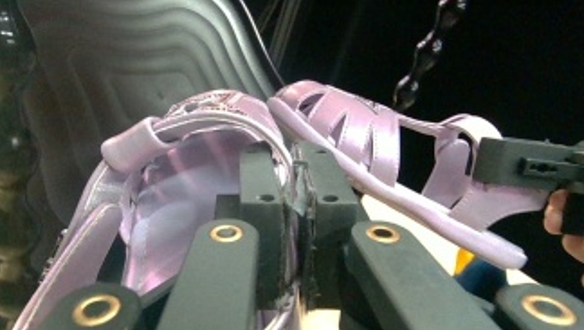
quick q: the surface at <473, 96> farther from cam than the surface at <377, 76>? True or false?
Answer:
False
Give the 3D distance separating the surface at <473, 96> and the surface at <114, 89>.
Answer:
About 119cm
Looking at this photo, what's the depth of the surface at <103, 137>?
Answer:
About 22cm
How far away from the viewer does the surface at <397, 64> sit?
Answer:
About 140cm
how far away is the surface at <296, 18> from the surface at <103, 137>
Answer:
About 139cm
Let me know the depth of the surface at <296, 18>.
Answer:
About 150cm
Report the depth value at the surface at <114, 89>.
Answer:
About 25cm
